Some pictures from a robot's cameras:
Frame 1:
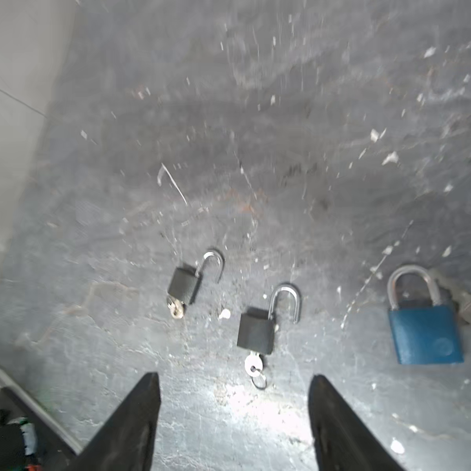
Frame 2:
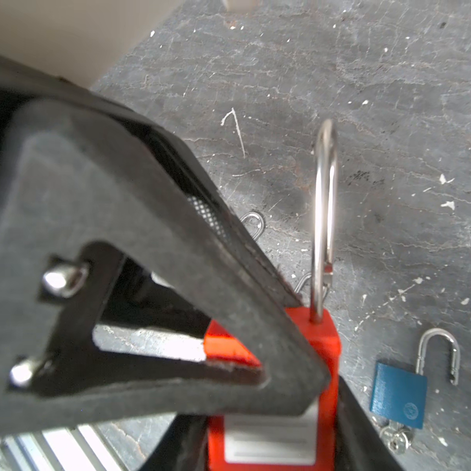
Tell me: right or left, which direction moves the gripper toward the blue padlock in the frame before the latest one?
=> Right.
